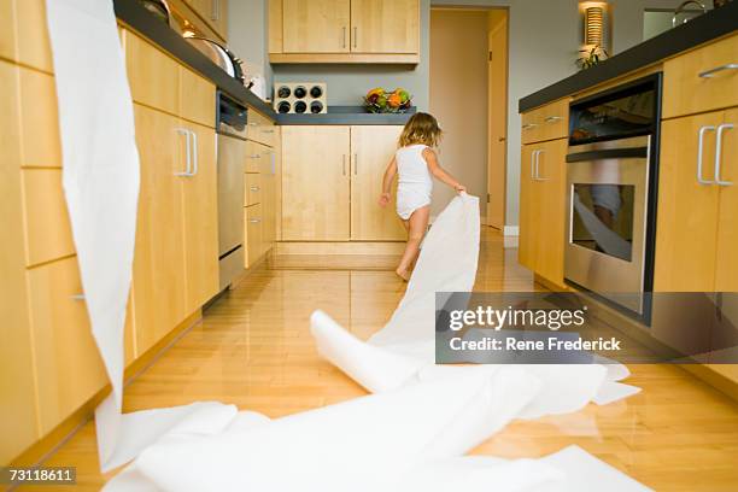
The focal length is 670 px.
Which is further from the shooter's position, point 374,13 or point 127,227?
point 374,13

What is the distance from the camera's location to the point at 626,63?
233 cm

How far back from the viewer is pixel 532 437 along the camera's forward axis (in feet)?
5.03

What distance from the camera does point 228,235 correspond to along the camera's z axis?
3080 millimetres

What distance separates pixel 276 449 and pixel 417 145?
3.30m

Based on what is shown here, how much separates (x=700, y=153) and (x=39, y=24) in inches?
63.9

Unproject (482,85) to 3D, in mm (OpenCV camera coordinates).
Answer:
(1334, -1885, 7844)

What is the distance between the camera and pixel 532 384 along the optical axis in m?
1.64

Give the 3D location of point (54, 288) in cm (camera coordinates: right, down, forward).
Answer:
(-62, 8, 132)

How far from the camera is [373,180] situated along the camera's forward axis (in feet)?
16.5

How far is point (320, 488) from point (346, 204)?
402 cm

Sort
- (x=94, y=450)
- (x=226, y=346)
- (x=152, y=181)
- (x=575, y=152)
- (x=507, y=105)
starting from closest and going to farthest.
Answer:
(x=94, y=450)
(x=152, y=181)
(x=226, y=346)
(x=575, y=152)
(x=507, y=105)

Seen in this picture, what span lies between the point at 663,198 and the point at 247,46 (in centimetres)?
377

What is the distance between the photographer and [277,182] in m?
4.98

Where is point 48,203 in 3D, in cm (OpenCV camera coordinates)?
(-62, -8, 130)

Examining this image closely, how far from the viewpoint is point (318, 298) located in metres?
3.33

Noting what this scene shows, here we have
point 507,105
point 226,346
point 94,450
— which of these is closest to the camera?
point 94,450

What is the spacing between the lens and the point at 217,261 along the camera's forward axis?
2836 millimetres

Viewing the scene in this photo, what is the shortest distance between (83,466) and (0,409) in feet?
1.03

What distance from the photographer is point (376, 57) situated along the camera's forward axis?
5.26 m

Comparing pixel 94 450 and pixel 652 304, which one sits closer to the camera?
pixel 94 450

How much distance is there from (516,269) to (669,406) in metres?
2.50

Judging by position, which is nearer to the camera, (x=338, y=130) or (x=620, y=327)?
(x=620, y=327)
